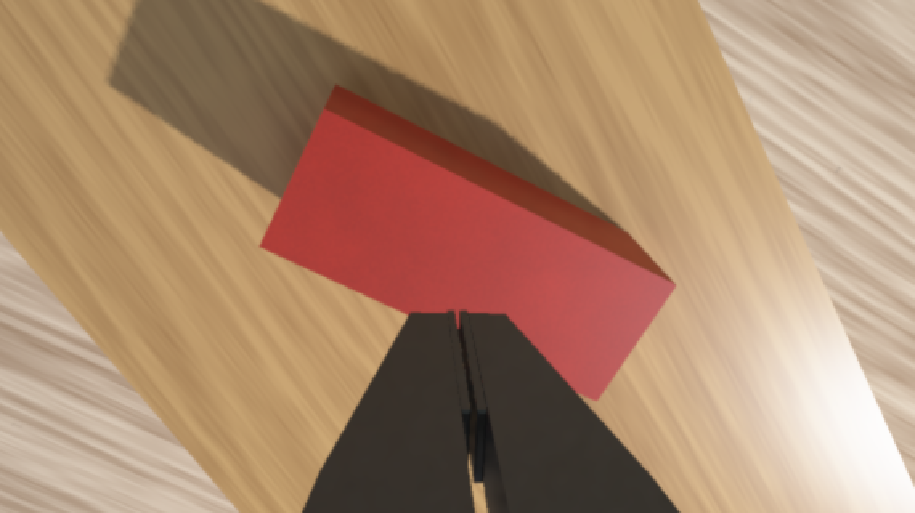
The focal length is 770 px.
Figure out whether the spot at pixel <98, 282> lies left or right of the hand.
Left, I think.
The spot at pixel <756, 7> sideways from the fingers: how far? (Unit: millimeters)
87 mm right, roughly.
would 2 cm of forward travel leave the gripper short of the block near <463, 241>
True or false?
True.
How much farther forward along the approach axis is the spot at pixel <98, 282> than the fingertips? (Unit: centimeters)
9.7 cm more.
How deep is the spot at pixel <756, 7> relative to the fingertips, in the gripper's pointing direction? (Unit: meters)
0.102 m forward.
